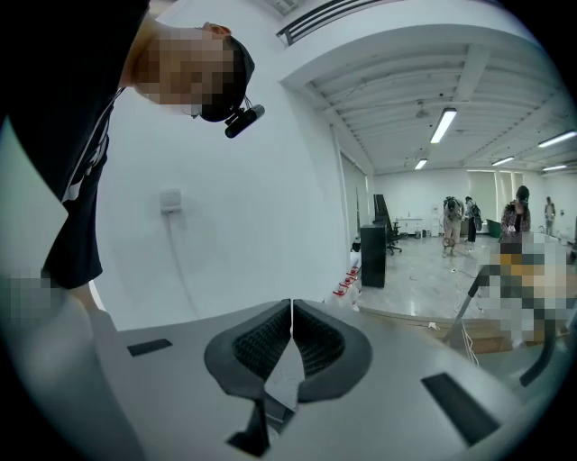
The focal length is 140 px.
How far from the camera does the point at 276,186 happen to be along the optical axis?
2.911 feet

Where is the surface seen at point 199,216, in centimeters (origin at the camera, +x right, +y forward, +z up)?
(-41.5, 53.0, 7.3)

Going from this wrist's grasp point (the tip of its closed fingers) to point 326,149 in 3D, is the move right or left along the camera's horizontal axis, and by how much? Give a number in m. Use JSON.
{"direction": "right", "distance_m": 0.428}

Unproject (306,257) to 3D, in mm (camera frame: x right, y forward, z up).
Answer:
(117, 1164, -211)

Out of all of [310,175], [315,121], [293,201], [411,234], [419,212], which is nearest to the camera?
[293,201]

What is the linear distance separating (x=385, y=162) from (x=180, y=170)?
5.439 meters

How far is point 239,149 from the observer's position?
0.661 m

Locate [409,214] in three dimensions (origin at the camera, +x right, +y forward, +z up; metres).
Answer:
(4.269, 4.079, 0.669)

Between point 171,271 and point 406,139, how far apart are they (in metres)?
4.211

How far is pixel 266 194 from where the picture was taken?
82.2 centimetres

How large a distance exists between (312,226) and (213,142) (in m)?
0.981

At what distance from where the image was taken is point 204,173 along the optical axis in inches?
20.98

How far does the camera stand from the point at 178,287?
1.470ft

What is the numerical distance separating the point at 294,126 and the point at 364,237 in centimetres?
185.7

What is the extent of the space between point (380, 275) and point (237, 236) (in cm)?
226.7

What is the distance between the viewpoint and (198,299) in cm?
50.8

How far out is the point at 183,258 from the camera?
0.473 m

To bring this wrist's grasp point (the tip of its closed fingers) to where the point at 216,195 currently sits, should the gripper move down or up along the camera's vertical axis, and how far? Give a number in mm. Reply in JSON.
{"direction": "up", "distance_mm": 230}

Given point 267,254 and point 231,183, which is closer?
point 231,183

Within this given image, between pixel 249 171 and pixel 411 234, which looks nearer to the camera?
pixel 249 171

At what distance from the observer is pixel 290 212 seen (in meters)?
1.003

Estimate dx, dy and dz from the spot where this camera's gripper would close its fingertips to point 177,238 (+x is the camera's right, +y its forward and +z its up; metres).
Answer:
(-0.469, 0.350, 0.031)

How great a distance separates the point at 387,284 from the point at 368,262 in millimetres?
597

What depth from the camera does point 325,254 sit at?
145.4 centimetres

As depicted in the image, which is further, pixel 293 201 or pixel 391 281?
pixel 391 281

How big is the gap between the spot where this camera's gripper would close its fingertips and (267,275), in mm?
766

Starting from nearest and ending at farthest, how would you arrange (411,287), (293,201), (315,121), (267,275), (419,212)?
(267,275) → (293,201) → (315,121) → (411,287) → (419,212)
